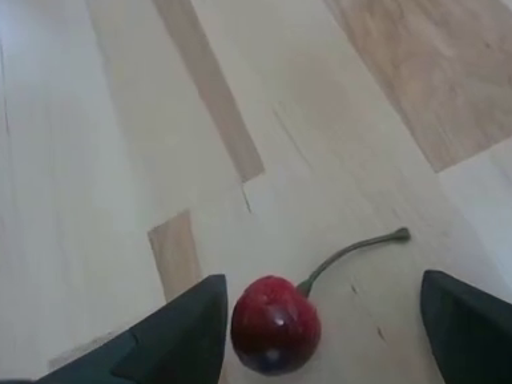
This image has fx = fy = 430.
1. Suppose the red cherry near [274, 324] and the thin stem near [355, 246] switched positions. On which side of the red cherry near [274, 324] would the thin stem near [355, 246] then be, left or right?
left
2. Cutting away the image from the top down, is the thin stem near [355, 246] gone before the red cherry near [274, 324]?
yes
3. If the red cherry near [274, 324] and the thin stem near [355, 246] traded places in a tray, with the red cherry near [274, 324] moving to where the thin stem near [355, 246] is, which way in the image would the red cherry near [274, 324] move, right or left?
right
